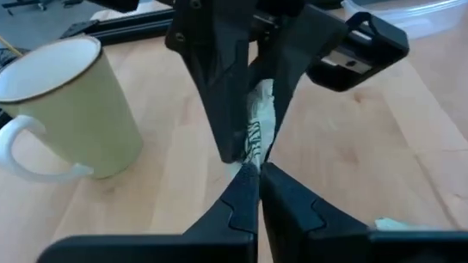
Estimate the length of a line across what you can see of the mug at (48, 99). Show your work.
True size ≈ 12.5 cm
Edge pixels: (31, 52), (78, 177)
Size in pixels = √((78 − 31)² + (177 − 52)²) = 134 px
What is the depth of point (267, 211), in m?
0.091
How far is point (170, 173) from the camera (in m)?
0.279
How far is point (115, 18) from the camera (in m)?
0.552
